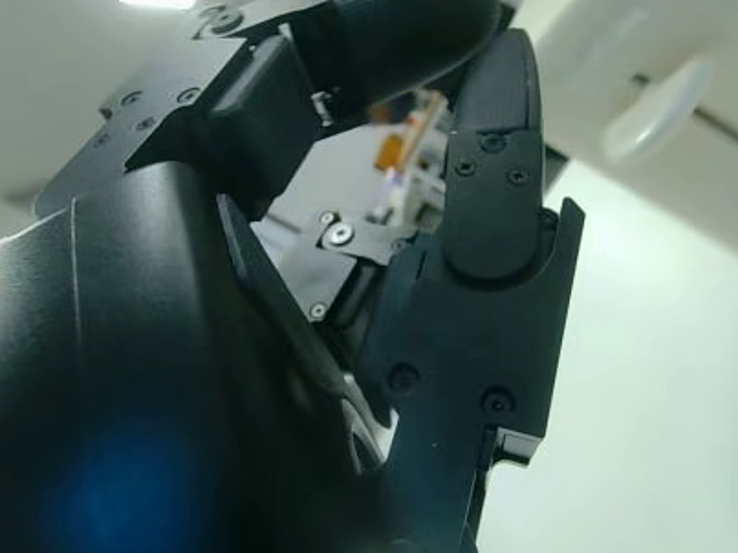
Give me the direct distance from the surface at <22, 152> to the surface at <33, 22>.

687mm.

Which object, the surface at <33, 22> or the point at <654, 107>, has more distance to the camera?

The surface at <33, 22>.

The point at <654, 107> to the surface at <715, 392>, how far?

173mm.

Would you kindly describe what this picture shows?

It shows a close-up of a black mechanical gripper with screwed-on plates and jointed fingers, in front of a blurry, pale background with a small patch of orange.

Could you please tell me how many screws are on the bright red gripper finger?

The gripper finger is black, not red.

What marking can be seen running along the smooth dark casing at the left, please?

A thin, pale line.

